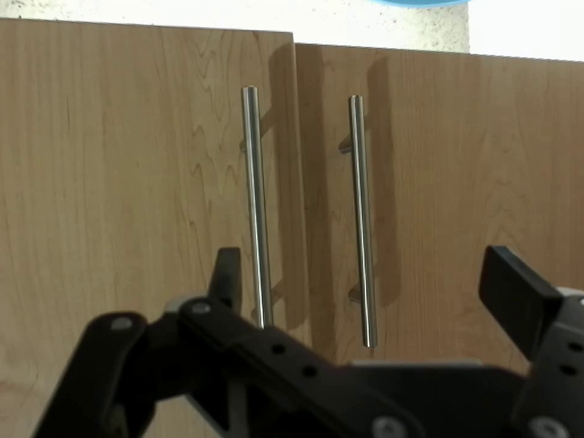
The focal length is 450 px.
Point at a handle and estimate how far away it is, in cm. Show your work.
Pixel: (358, 149)
Edges: (350, 97), (369, 347)
Size in the image = √((369 − 350)² + (347 − 97)²) = 251 px
Real size ≈ 20.3 cm
Distance from the camera = focal length × real size ÷ size in the image = 450 × 20.3 ÷ 251 = 36.4 cm
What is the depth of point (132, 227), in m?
0.329
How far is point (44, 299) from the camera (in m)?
0.309
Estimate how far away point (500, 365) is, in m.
0.455
